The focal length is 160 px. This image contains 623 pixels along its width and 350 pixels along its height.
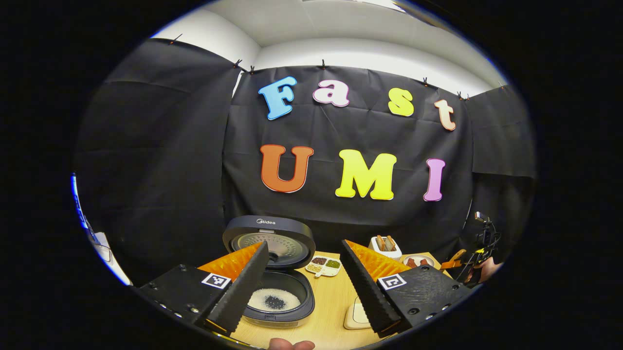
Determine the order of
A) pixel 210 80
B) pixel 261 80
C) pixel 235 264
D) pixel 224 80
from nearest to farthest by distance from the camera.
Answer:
pixel 235 264
pixel 210 80
pixel 224 80
pixel 261 80

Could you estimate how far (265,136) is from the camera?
86.8cm

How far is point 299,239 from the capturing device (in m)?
0.295

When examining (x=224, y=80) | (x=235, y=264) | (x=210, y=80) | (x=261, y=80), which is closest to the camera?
(x=235, y=264)

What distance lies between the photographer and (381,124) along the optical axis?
0.773 meters

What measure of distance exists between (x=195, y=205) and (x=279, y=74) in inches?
42.58

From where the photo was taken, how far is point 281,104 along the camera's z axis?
0.841m

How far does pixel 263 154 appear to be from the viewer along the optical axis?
869 mm

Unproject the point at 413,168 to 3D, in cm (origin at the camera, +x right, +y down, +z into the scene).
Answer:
(58.7, -5.5, 74.8)

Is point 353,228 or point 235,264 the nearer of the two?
point 235,264

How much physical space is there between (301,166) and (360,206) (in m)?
0.415

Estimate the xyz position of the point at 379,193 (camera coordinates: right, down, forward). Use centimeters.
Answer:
(37.9, 10.6, 79.6)

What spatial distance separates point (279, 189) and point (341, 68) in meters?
0.989

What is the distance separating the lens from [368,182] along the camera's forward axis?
2.660 ft

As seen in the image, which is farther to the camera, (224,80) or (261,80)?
(261,80)

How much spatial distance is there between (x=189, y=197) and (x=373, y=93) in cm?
127.4

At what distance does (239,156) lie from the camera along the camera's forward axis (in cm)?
86.2

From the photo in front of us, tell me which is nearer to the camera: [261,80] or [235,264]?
[235,264]

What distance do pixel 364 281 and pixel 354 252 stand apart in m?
0.040

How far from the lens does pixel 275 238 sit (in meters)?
0.309

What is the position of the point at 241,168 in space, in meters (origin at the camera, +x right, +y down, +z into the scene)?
(-0.417, -0.058, 0.867)

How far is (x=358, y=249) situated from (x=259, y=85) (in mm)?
1132

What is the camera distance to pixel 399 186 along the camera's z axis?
30.28 inches
